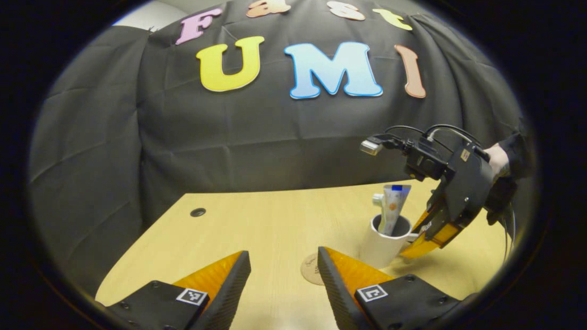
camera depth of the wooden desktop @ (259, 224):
46.6 cm
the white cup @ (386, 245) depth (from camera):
24.8 cm
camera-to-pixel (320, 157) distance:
77.4 cm
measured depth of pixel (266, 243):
38.2 cm
